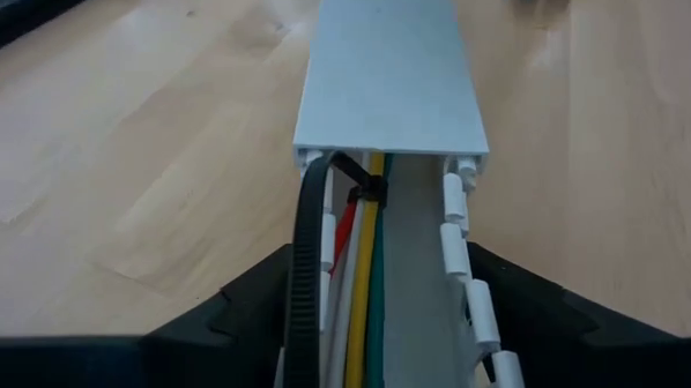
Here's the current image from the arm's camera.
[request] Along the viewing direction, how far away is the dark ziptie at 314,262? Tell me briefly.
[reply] The camera sees the dark ziptie at 314,262 at a depth of 2.7 in.
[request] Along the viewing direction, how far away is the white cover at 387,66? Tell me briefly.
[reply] The camera sees the white cover at 387,66 at a depth of 4.6 in.
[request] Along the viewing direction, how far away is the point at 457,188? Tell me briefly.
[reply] The camera sees the point at 457,188 at a depth of 3.7 in.
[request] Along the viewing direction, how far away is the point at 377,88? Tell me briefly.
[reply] The camera sees the point at 377,88 at a depth of 4.3 in.
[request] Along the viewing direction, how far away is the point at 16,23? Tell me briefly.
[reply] The camera sees the point at 16,23 at a depth of 9.9 in.
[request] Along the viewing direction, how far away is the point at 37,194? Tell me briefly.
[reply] The camera sees the point at 37,194 at a depth of 6.5 in.
